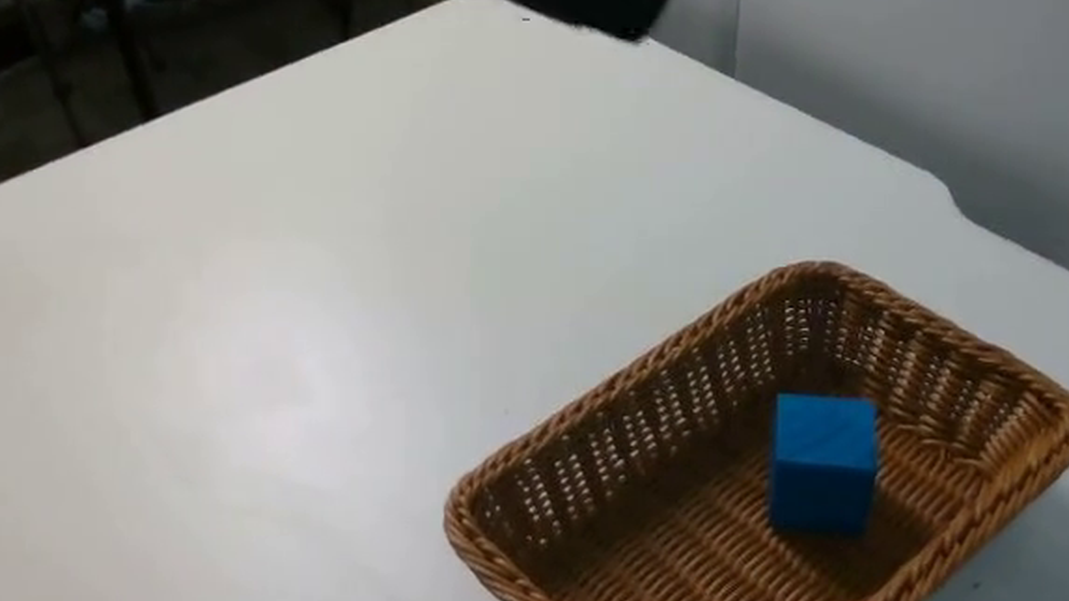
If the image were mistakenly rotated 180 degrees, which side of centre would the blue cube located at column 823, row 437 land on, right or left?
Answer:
Left
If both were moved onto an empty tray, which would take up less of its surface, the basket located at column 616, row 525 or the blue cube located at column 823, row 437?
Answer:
The blue cube
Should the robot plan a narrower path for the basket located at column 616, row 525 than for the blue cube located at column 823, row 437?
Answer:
No
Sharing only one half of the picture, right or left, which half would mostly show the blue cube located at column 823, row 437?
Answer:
Right
